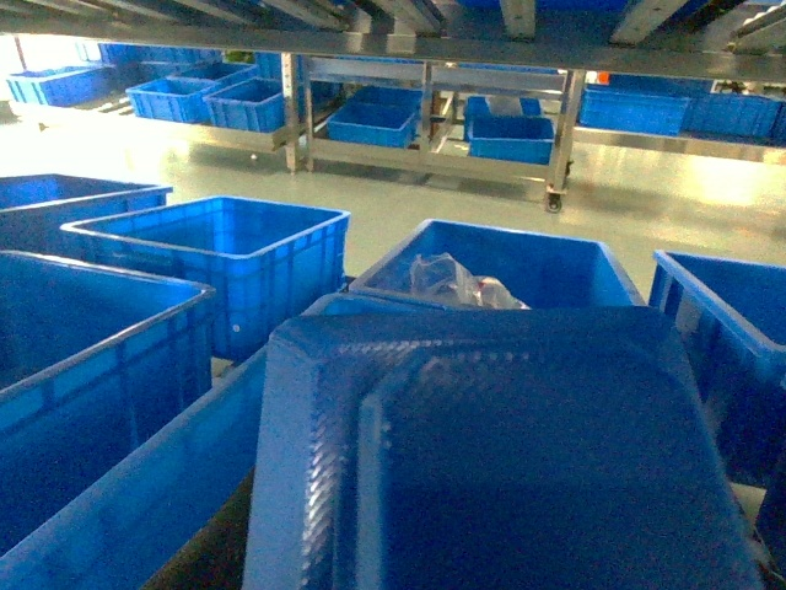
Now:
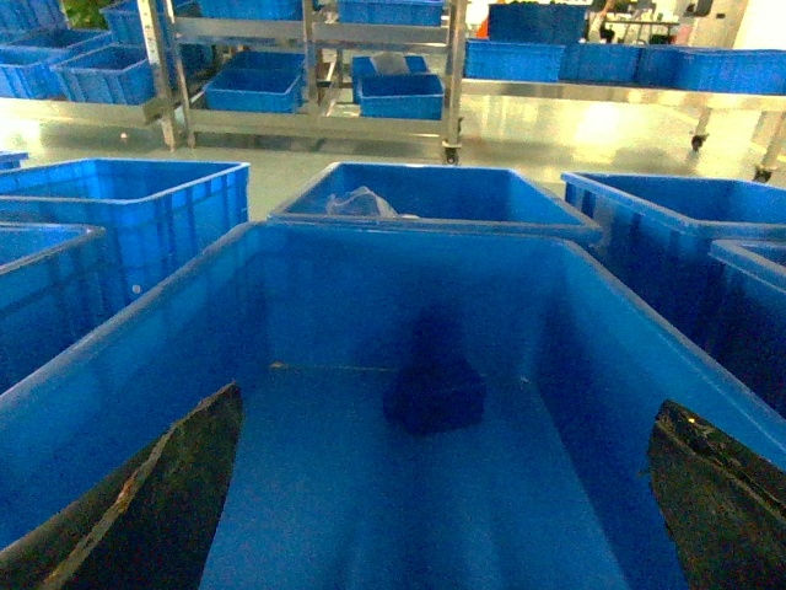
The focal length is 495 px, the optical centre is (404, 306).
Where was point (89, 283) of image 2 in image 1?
[196, 334]
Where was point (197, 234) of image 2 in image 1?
[294, 280]
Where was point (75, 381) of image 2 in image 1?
[167, 457]
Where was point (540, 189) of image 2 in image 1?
[621, 277]
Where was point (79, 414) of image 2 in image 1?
[166, 482]
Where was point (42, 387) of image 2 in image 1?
[143, 464]
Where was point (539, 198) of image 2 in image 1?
[618, 287]
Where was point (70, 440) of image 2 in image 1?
[157, 503]
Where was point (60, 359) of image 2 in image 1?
[159, 438]
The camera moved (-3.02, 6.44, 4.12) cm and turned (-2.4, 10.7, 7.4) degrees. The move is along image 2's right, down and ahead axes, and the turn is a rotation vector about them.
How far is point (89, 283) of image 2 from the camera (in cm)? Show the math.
Same point in image 1: (196, 334)
Lens distortion: small
Corrected for the turn = (196, 334) rotated by (2.4, -10.7, -7.4) degrees = (82, 351)
Disparity in y = 351 − 283 = 68 px
Pixels from centre = 351 − 306 = 45 px
Depth = (focal length × move down − pixels from centre × move ahead) ÷ disparity = (495 × 6.44 − 45 × 4.12) ÷ 68 = (3187.8 − 185.4) ÷ 68 = 3002.4 ÷ 68 = 44.2 cm
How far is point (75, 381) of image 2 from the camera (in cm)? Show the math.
Same point in image 1: (167, 457)
Lens distortion: small
Corrected for the turn = (167, 457) rotated by (2.4, -10.7, -7.4) degrees = (69, 489)
Disparity in y = 489 − 381 = 108 px
Pixels from centre = 489 − 306 = 183 px
Depth = (focal length × move down − pixels from centre × move ahead) ÷ disparity = (495 × 6.44 − 183 × 4.12) ÷ 108 = (3187.8 − 753.96) ÷ 108 = 2433.84 ÷ 108 = 22.5 cm
